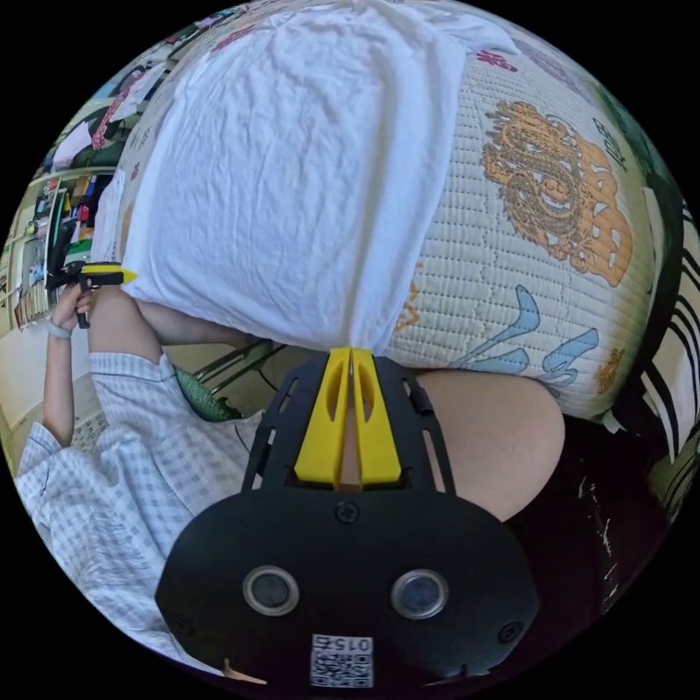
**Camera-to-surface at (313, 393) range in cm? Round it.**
About 9 cm

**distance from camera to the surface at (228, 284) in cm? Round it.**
About 19 cm

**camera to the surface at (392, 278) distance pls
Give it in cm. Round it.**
About 15 cm

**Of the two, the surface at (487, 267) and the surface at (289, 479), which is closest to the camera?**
The surface at (289, 479)

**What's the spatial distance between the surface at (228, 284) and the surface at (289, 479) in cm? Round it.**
About 20 cm

